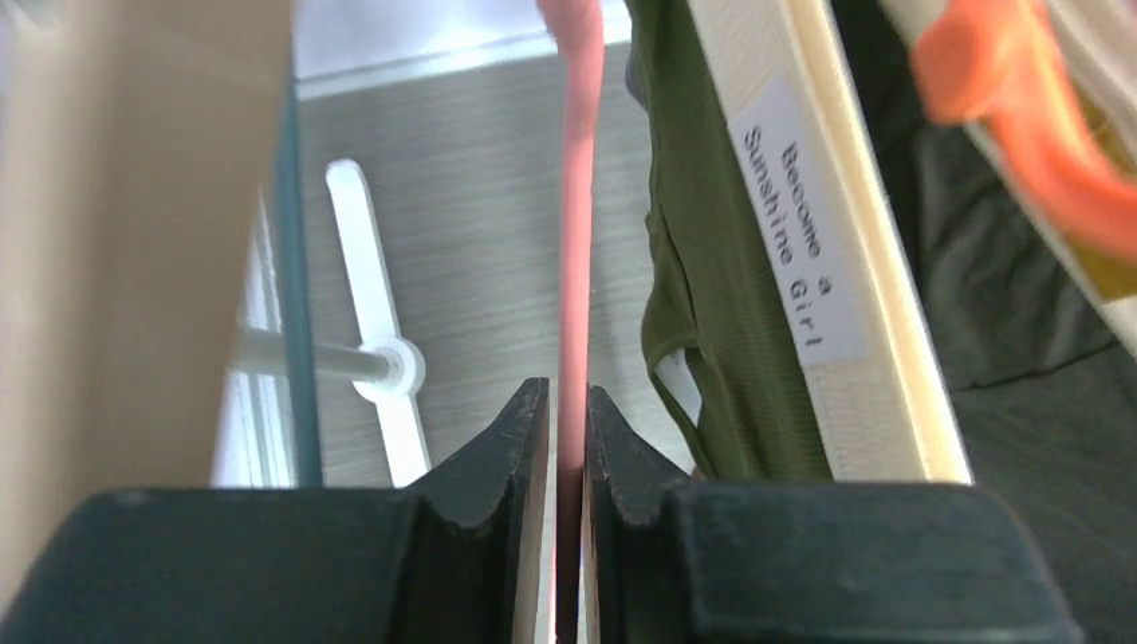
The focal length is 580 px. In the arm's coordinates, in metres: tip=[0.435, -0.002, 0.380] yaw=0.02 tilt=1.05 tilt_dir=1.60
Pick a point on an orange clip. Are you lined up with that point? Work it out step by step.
Orange clip: pixel (988, 67)
Where the gripper would land if it went straight down: (568, 419)
Error right in the image ≈ 0.051 m
Error up in the image ≈ 0.031 m
Image right, in the arm's axes = (cos(yaw), sin(yaw)) = (cos(0.02), sin(0.02)) = (1.000, 0.020)
Image up, in the arm's axes = (-sin(yaw), cos(yaw)) = (-0.020, 1.000)
Move = error right * image right + error up * image up = 0.051 * (1.000, 0.020) + 0.031 * (-0.020, 1.000) = (0.050, 0.032) m
Goal = tip + move = (0.435, -0.002) + (0.050, 0.032) = (0.485, 0.030) m
Length of the move = sqrt(0.050^2 + 0.032^2) = 0.059 m
Lined up (within 0.02 m)? 0.059 >= 0.02, so no
